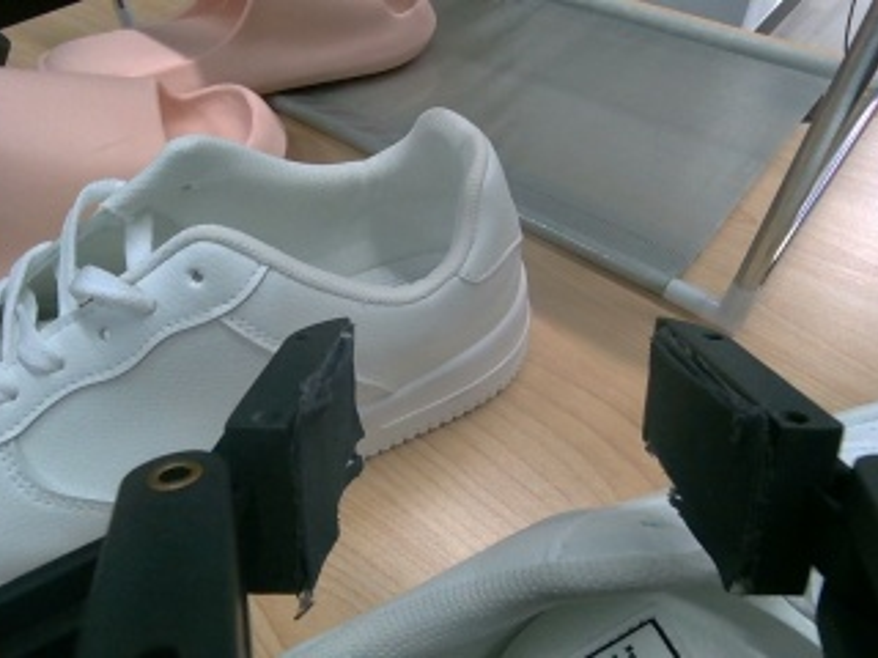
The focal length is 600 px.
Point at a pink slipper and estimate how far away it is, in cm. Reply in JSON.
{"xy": [264, 45], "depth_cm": 38.0}
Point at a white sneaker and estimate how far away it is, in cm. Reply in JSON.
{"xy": [83, 374], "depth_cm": 16.5}
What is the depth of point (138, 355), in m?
0.164
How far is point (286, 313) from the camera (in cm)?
16.9
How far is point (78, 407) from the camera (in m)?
0.167
